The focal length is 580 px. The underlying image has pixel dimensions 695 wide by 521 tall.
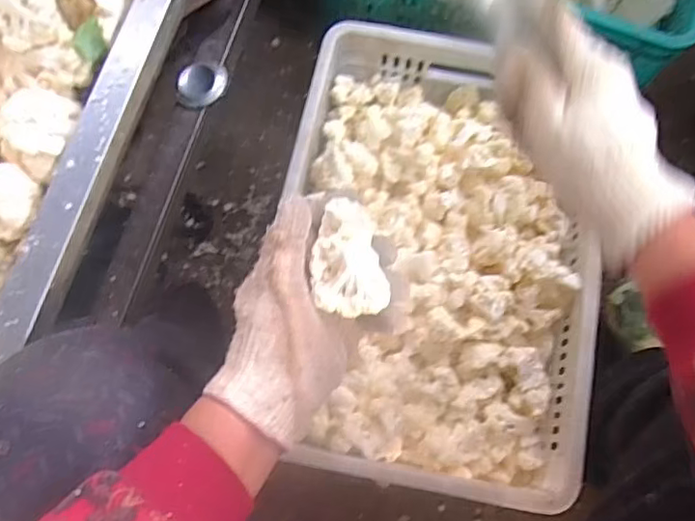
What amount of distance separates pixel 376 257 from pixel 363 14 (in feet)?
1.934

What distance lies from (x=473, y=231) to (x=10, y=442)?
0.519 m

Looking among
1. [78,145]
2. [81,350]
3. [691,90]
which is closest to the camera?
[81,350]

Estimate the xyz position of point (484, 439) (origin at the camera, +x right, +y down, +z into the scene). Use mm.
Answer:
(147, 193, 623)

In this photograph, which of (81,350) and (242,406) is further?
(81,350)

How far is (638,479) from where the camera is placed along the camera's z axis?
42.1 cm

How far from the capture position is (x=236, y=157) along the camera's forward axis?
37.33 inches

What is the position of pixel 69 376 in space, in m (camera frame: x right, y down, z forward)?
(-0.171, 0.072, 0.357)

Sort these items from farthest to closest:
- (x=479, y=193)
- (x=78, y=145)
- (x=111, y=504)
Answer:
(x=479, y=193)
(x=78, y=145)
(x=111, y=504)

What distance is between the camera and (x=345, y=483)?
82.3 cm

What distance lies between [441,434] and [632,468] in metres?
0.216

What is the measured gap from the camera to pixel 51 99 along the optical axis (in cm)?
49.8

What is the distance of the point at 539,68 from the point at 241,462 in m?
0.286

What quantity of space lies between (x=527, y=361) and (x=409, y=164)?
267 mm

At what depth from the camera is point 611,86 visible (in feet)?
1.092

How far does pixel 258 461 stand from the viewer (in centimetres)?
34.3

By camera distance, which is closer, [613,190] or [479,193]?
[613,190]

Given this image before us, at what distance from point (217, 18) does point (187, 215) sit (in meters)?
0.302

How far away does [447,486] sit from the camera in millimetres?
564

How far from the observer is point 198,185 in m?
0.910

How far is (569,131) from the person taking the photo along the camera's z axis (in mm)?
323

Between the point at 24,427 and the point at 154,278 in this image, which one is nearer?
the point at 24,427

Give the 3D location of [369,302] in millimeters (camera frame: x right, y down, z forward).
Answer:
(14, 28, 385)
